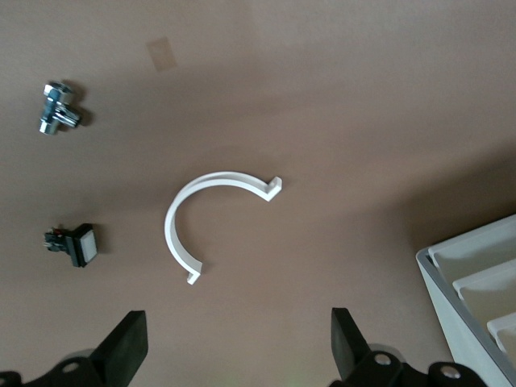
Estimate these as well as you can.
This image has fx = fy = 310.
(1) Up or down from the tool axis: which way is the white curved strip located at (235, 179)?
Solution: up
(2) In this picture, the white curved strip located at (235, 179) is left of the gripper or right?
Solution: left
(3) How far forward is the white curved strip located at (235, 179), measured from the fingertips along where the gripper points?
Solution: 227 millimeters
